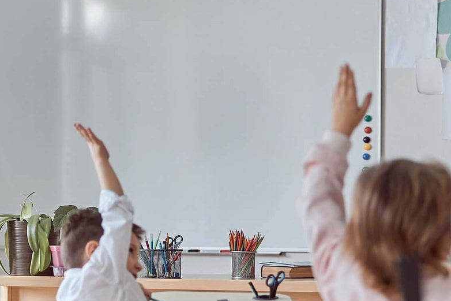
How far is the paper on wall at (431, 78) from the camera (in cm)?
434.8
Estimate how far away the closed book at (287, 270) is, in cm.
369.1
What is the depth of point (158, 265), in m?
3.955
